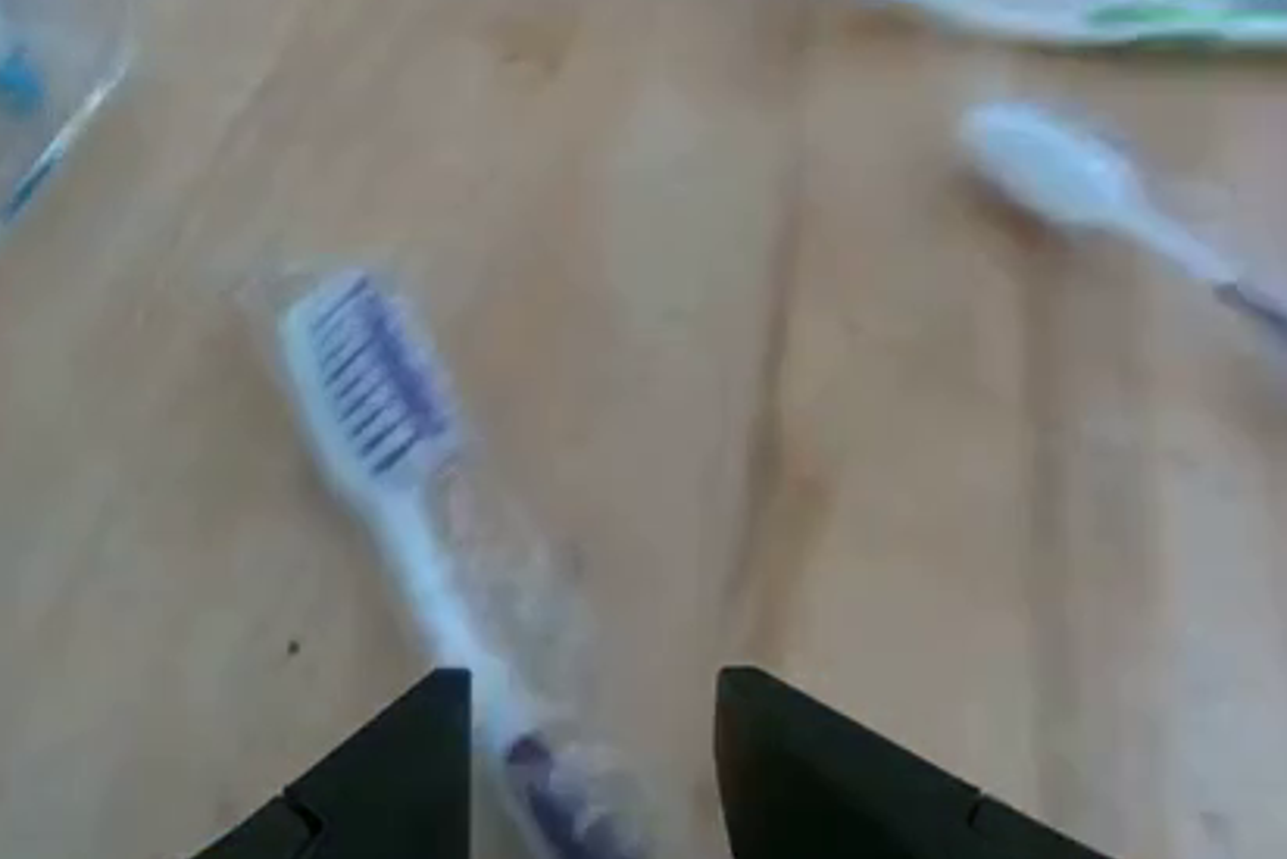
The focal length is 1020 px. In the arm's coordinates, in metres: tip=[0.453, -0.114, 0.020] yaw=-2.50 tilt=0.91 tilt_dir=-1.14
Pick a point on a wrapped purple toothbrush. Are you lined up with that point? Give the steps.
Wrapped purple toothbrush: pixel (423, 548)
Going straight down, the gripper lands at: (544, 748)
Offset right in the image ≈ -0.016 m
Offset up in the image ≈ 0.025 m
Image right, in the arm's axes = (cos(yaw), sin(yaw)) = (cos(-2.50), sin(-2.50)) = (-0.801, -0.598)
Image up, in the arm's axes = (-sin(yaw), cos(yaw)) = (0.598, -0.801)
Move = offset right × image right + offset up × image up = -0.016 × (-0.801, -0.598) + 0.025 × (0.598, -0.801) = (0.028, -0.010) m
Goal = tip + move = (0.453, -0.114) + (0.028, -0.010) = (0.481, -0.124) m
Distance to move = √(0.028² + (-0.010)²) = 0.030 m
Lined up (within 0.02 m)? 0.030 ≥ 0.02, so no
